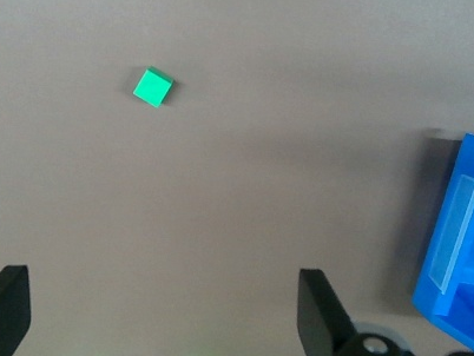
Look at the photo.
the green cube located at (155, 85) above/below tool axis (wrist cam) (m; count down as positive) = -0.076
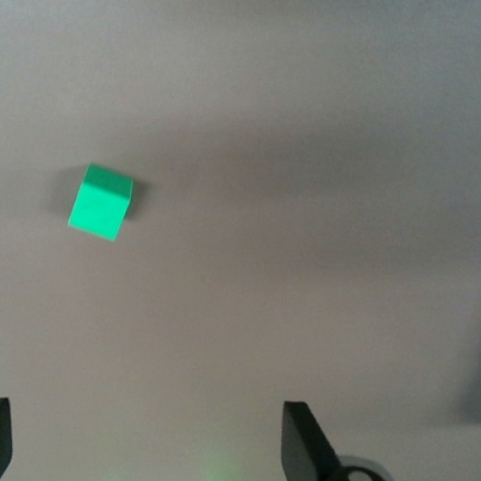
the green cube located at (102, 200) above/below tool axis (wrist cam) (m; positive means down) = -0.087
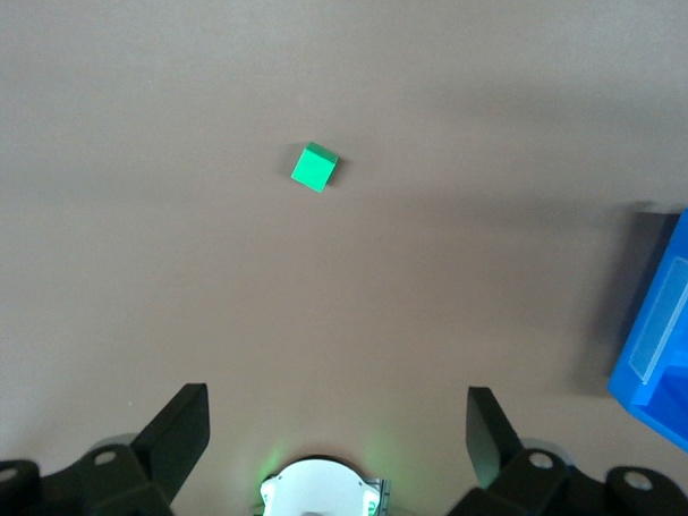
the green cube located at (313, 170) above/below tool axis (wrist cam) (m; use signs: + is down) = -0.117
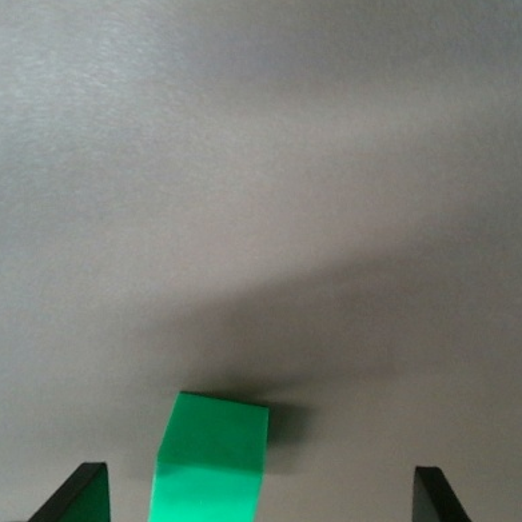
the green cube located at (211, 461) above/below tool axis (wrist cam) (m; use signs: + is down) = -0.011
